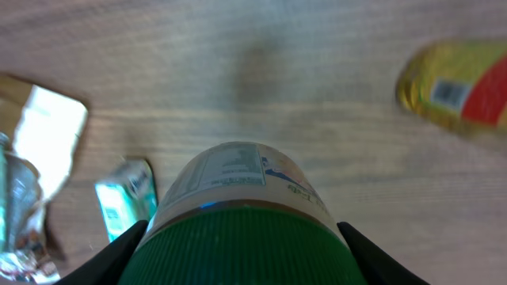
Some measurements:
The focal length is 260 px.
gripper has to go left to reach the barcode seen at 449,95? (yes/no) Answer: No
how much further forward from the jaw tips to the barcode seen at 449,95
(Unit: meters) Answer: 0.094 m ahead.
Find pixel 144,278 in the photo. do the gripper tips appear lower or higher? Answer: In the photo, the gripper tips appear higher than pixel 144,278.
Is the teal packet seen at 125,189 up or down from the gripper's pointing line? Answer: Shift down.
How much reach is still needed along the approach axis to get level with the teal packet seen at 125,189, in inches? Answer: Close to 4.1 in.
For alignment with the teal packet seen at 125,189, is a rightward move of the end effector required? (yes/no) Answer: No
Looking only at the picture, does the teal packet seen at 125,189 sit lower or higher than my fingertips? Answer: In the picture, the teal packet seen at 125,189 appears higher than the fingertips.
